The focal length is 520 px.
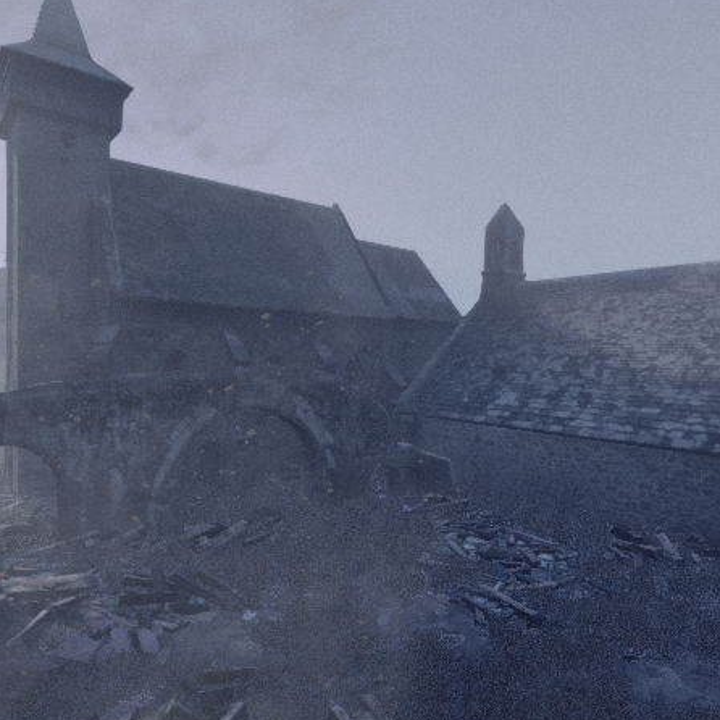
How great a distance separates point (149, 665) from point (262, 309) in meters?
14.1

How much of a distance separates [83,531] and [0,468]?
1110 centimetres

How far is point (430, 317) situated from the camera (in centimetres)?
2777

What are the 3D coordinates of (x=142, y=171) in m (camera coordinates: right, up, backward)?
(-9.31, 8.03, -21.28)

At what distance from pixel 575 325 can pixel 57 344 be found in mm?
20232

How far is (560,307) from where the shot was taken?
2365 centimetres

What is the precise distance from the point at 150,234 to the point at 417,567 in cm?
1522

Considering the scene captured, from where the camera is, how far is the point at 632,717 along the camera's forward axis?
7556 millimetres

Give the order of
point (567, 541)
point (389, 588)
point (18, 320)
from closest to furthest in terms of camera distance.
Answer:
1. point (389, 588)
2. point (567, 541)
3. point (18, 320)

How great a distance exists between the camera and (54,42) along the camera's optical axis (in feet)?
60.4

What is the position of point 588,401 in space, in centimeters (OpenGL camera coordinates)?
(778, -143, -1877)

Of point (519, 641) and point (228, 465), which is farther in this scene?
point (228, 465)

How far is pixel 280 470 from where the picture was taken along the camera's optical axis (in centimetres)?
2122

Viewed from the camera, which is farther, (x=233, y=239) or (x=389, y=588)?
(x=233, y=239)

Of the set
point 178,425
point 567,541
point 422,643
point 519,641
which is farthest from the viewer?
point 567,541

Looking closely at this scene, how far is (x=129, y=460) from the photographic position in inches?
530

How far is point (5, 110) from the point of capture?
17.3 meters

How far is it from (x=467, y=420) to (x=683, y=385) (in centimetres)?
715

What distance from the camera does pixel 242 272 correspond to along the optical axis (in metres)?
21.1

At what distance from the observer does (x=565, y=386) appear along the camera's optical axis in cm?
1982

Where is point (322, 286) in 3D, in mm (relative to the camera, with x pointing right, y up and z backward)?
(-1843, 3380, -23715)

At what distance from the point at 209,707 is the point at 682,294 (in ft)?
68.6

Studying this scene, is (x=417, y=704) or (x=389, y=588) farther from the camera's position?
(x=389, y=588)
